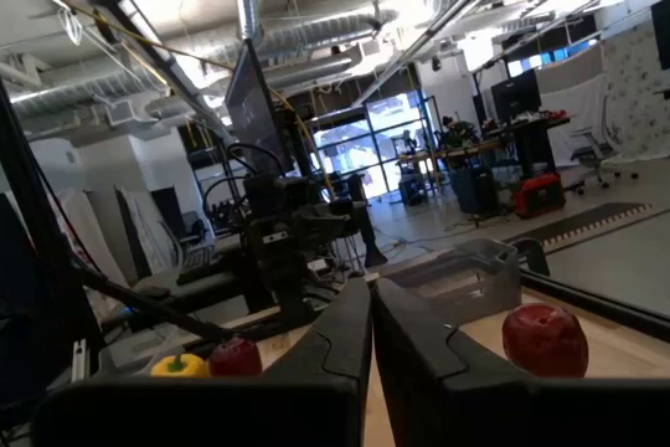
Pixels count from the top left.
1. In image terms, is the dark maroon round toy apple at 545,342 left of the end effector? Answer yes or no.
no
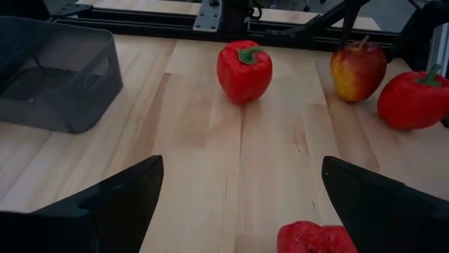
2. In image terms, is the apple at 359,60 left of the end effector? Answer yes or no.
no
